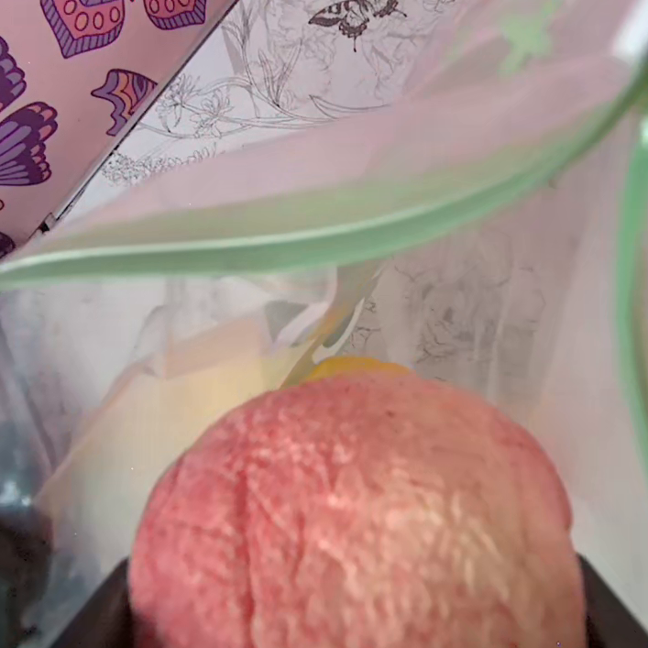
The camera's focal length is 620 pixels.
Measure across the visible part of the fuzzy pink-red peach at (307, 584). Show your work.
Actual size ≈ 5.7 cm
Edge pixels: (129, 584), (584, 584)
Size in the image = 584 − 129 = 455 px
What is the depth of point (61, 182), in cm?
64.7
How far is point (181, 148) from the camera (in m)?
0.53
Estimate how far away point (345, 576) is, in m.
0.07
